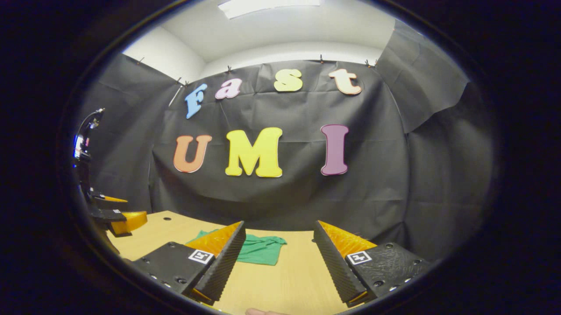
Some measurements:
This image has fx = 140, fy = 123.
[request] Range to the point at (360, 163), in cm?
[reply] About 69.2 cm.
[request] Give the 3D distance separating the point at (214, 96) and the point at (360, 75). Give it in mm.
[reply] About 1164 mm.
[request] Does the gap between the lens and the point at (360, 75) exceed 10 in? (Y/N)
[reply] Y.
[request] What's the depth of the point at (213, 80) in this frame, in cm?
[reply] About 96.2 cm.
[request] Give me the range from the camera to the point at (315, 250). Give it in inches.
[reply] About 18.6 in.
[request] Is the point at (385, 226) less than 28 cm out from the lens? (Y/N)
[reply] N.
